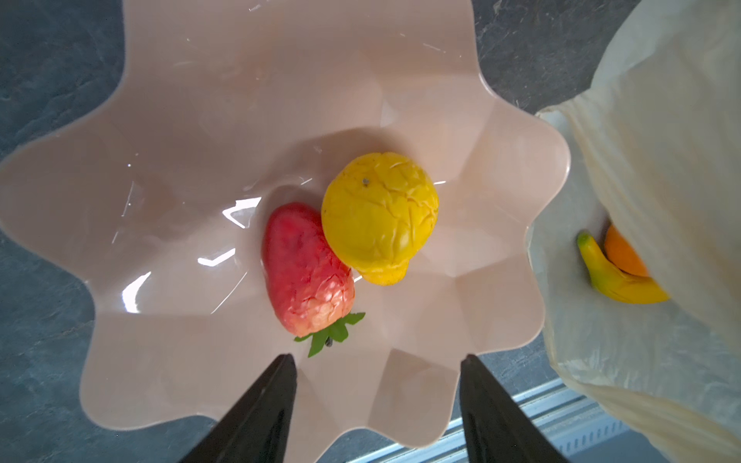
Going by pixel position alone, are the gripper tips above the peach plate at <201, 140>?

no

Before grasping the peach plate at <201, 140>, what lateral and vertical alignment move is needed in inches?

left 3.3 in, up 2.6 in

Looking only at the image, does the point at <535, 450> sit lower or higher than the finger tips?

lower

